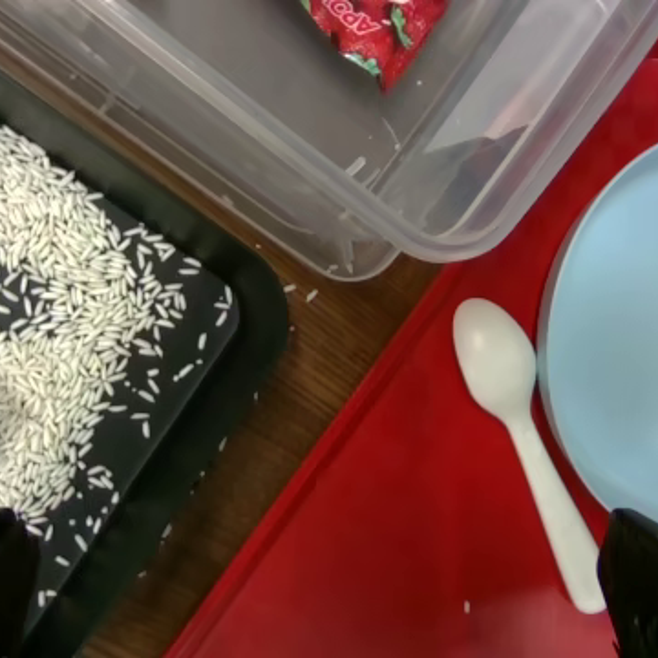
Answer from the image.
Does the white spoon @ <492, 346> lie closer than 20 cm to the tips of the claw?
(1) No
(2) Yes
2
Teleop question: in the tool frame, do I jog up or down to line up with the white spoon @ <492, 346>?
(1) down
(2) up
1
